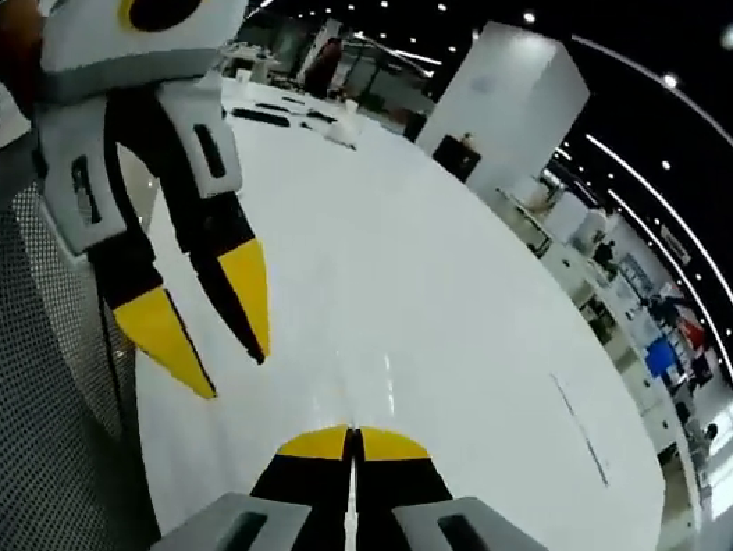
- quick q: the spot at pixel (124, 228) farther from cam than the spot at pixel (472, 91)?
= no
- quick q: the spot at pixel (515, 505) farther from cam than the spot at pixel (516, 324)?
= no
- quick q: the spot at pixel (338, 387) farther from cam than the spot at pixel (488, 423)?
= no
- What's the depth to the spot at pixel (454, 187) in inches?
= 45.0
